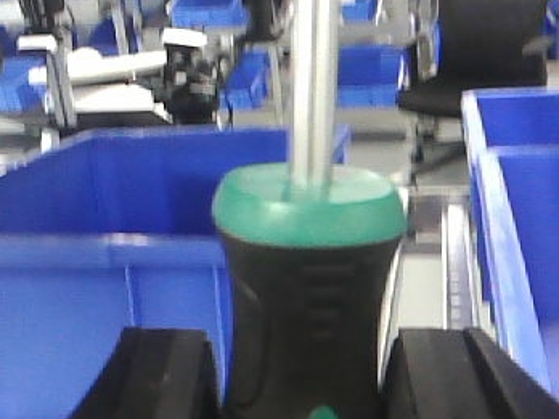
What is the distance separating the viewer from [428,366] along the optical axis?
103 mm

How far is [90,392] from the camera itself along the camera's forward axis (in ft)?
0.33

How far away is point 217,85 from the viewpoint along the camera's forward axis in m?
1.41

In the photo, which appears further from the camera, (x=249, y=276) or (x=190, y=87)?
(x=190, y=87)

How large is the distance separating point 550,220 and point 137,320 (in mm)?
376

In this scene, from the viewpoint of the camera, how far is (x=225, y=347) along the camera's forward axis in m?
0.58

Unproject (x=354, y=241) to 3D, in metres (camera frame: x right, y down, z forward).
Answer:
(0.010, 0.004, 0.102)

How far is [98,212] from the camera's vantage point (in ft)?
3.37

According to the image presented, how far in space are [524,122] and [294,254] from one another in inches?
42.10

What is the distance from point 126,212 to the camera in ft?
3.45

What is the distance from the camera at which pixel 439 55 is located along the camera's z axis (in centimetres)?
319.1

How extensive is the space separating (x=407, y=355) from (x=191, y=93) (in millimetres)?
1296

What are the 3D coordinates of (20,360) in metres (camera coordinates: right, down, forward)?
(-0.196, 0.114, 0.617)

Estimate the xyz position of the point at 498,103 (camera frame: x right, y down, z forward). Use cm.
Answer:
(30.7, -14.8, 110.0)

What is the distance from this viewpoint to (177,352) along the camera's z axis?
110 mm

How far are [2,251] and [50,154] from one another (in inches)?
14.41

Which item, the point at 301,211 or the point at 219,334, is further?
the point at 219,334

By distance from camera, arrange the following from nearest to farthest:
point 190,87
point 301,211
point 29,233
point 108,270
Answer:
point 301,211 → point 108,270 → point 29,233 → point 190,87

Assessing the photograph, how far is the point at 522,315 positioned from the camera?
0.40m

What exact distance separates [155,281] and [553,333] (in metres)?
0.38

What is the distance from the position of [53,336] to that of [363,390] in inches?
21.35

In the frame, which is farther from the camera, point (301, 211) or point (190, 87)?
point (190, 87)

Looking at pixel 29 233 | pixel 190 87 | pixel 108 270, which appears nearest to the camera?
pixel 108 270
